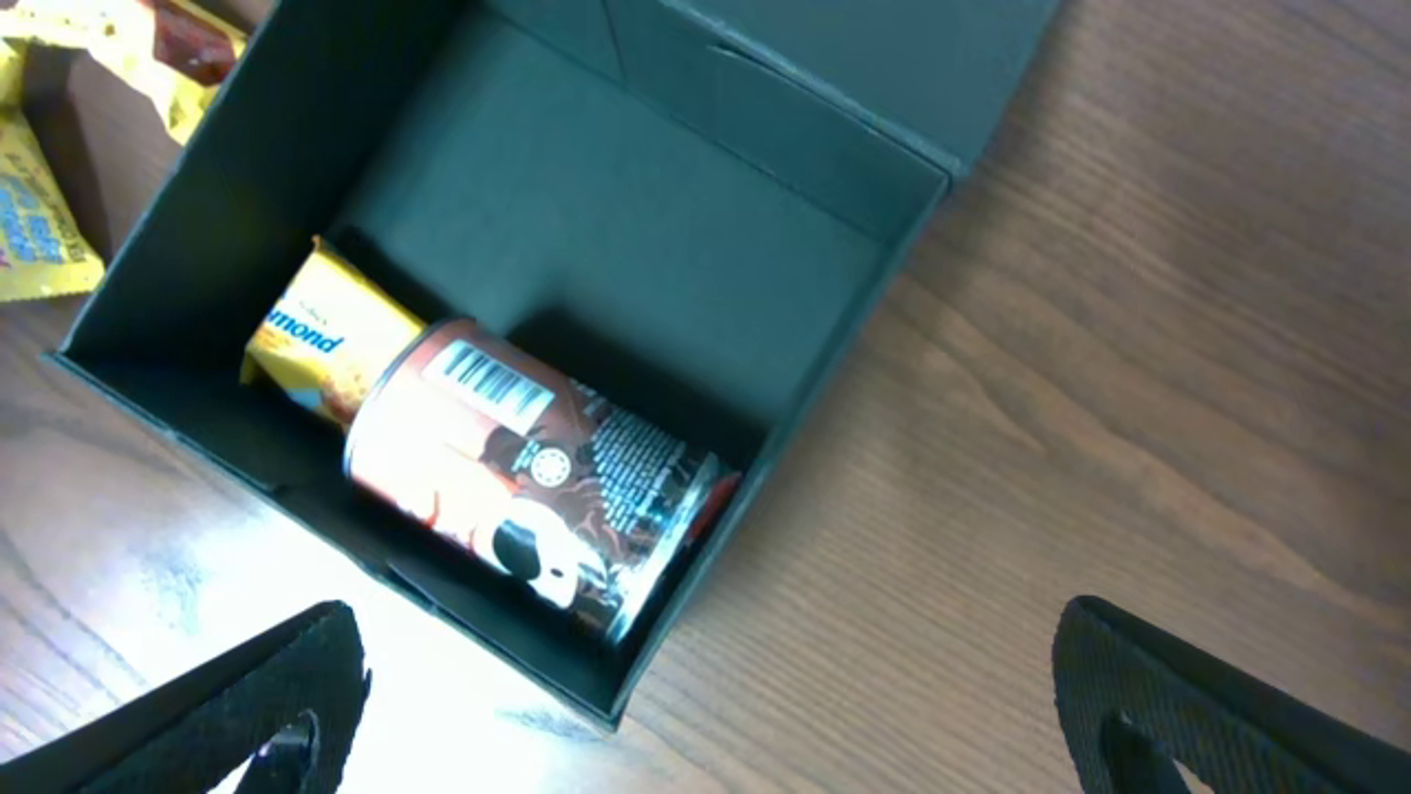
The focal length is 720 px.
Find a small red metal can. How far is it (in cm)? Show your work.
Pixel: (541, 477)
Opposite edges: (386, 373), (674, 557)
Size in pixels = √((674 − 386)² + (557 − 373)²) = 342 px
Real size ≈ 10.2 cm
Depth = focal length × real size ÷ size in pixels = 720 × 10.2 ÷ 342 = 21.5 cm
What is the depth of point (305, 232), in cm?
27.3
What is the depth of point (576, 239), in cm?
27.8
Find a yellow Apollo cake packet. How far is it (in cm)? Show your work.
Pixel: (336, 331)
Opposite edges: (294, 399), (370, 283)
Size in pixels = √((370 − 294)² + (399 − 283)²) = 139 px
Real size ≈ 4.9 cm
Depth = focal length × real size ÷ size in pixels = 720 × 4.9 ÷ 139 = 25.4 cm
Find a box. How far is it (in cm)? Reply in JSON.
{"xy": [640, 177], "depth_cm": 27.8}
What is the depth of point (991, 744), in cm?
26.6
